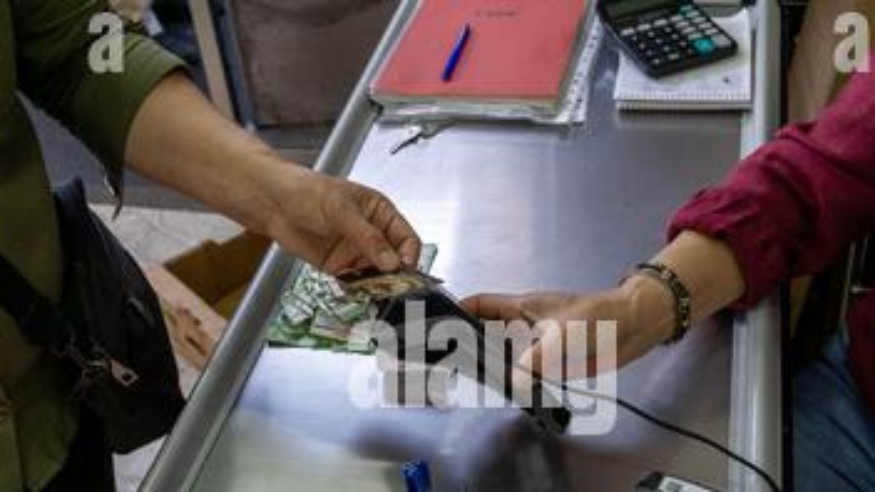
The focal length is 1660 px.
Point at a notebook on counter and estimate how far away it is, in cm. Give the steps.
Pixel: (694, 80)
Edges: (615, 103), (751, 63)
Size in pixels = sqrt((751 - 615)**2 + (103 - 63)**2) = 142 px
Physical size ~ 14.0 cm
Depth = focal length * physical size / size in pixels = 1660 * 14.0 / 142 = 163.7 cm
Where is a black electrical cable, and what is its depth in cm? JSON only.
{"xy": [722, 451], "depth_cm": 129.5}
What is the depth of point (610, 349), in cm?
135.4
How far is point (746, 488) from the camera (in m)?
1.26
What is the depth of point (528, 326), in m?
1.36
